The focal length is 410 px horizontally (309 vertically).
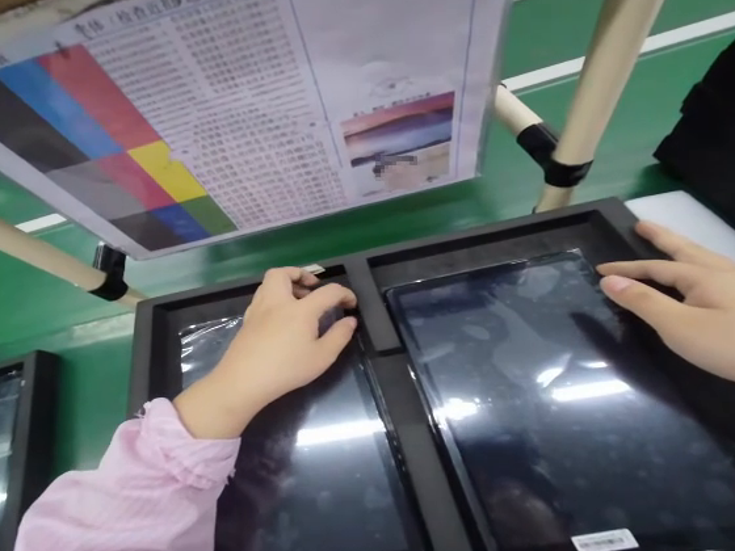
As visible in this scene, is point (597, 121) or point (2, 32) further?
point (597, 121)

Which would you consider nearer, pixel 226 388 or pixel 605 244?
pixel 226 388

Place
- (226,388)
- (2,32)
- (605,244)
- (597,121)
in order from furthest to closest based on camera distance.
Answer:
(605,244)
(597,121)
(226,388)
(2,32)

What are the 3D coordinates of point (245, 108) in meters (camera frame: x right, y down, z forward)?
(-0.071, -0.129, 0.230)

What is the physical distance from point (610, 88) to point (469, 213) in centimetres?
32.3

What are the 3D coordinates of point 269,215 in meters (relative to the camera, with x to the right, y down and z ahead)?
(-0.081, -0.066, 0.329)

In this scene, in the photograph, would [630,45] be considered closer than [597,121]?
Yes

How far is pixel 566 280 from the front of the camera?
340mm

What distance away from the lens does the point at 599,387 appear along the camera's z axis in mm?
293

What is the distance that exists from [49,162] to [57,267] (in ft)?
0.609

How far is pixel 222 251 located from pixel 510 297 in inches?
18.72

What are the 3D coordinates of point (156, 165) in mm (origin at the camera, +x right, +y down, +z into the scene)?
(-138, -96, 251)

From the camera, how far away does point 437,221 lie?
2.034ft

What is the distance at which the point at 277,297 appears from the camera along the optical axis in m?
0.302

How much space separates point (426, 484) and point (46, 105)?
1.185 feet

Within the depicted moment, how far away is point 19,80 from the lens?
0.585ft

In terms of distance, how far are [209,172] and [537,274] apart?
26.9cm

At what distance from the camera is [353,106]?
0.252 m

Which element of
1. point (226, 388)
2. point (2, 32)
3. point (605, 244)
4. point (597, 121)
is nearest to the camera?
point (2, 32)

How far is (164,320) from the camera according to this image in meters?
0.388

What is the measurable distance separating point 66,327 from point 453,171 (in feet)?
1.936

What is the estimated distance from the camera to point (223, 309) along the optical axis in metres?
0.399

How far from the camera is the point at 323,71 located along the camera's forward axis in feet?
0.736
